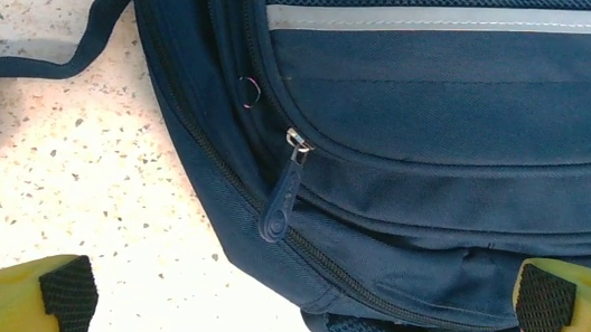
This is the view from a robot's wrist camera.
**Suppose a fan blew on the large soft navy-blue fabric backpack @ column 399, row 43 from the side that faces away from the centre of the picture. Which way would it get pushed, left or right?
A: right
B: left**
B

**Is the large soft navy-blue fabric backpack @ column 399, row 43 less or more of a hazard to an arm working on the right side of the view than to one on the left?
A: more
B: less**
A

